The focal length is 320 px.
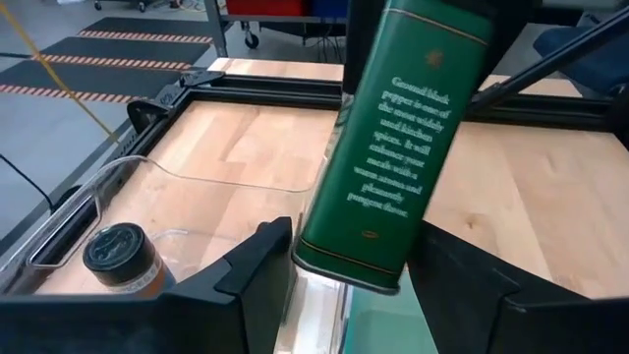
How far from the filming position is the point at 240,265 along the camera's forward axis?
0.070m

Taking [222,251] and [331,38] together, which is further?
[331,38]

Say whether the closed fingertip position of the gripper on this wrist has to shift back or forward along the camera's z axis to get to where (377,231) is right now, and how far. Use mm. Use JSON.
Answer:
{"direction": "back", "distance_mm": 21}

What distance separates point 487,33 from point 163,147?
0.507 m

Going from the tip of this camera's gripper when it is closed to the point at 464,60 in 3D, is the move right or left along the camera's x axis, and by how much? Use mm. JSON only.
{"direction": "right", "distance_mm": 28}

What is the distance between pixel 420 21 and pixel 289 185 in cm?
36.8

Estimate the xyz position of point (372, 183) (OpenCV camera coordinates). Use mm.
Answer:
(15, 1, 86)

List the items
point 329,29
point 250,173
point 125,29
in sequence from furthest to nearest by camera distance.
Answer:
point 125,29 → point 329,29 → point 250,173

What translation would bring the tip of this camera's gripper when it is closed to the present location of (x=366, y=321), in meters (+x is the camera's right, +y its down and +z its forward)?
(0.037, 0.117, 0.196)

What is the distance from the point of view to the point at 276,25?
2763 millimetres

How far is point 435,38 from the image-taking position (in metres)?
0.081

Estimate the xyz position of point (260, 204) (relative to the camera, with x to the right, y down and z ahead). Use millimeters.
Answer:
(-73, 31, 416)

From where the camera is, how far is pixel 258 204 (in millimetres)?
416

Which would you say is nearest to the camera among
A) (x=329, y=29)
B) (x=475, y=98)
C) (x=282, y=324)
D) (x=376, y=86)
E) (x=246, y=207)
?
(x=376, y=86)

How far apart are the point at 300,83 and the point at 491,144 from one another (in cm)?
34.6

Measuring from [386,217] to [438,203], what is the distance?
1.153 feet

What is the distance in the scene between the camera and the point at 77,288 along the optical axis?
33.5 centimetres

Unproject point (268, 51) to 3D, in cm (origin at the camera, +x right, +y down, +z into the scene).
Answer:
(-41.0, -109.2, 269.7)

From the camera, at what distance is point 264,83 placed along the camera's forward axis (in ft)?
1.993

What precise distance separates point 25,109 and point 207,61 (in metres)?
1.302

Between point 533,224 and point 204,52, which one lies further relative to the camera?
point 204,52

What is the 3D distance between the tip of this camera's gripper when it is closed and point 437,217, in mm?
319

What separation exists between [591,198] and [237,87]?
1.920 feet

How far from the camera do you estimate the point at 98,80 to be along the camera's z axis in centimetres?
245.5

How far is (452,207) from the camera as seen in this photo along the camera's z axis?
40.5cm

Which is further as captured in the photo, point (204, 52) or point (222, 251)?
point (204, 52)

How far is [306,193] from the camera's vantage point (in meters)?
0.427
